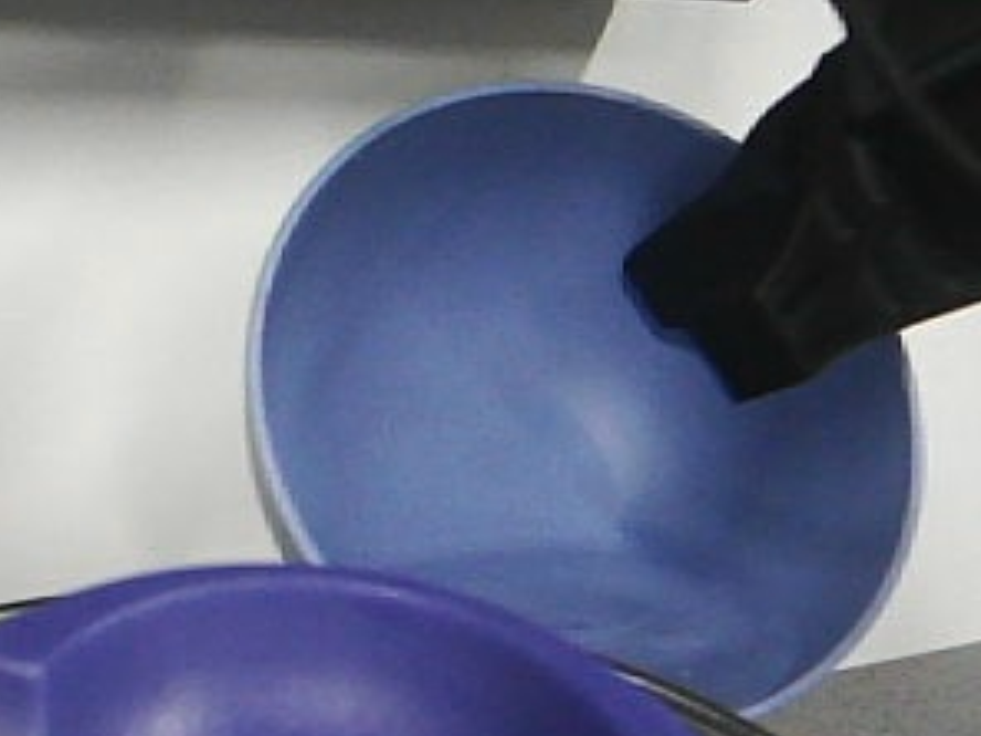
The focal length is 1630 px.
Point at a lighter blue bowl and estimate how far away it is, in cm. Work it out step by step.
Pixel: (472, 419)
Edge pixels: (268, 260), (915, 479)
Span in pixels = sqrt((915 - 268)^2 + (479 - 260)^2) = 683 px
Physical span: about 14.1 cm
Depth = focal length * physical span / span in pixels = 1630 * 14.1 / 683 = 33.7 cm
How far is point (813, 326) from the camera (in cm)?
32.5
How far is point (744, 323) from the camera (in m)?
0.34
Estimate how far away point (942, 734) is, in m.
0.69
